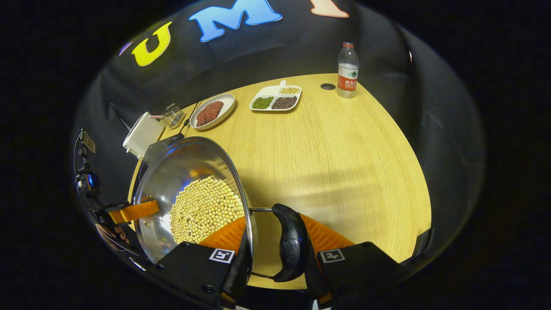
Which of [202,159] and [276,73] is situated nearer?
[202,159]

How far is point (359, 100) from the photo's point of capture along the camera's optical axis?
348 millimetres

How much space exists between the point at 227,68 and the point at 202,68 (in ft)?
0.404

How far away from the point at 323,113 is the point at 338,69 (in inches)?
6.57

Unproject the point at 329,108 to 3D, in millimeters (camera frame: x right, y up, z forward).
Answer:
(151, 161, 353)

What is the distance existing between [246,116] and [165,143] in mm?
312

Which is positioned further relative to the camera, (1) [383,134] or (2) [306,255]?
(1) [383,134]

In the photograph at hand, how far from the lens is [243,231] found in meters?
0.097

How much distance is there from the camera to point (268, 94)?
1.418ft

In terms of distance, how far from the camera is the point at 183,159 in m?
0.196

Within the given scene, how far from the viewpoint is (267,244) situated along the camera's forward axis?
8.06 inches

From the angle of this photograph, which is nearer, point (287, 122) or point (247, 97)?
point (287, 122)

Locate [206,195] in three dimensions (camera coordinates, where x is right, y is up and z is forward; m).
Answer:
(-0.115, -0.068, 0.198)

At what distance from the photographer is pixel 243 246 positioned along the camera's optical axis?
77mm

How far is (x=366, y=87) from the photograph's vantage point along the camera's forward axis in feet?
1.609

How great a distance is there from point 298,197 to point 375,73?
705 millimetres

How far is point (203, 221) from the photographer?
0.172m

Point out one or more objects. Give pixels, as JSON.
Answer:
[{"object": "water bottle", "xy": [347, 71]}]
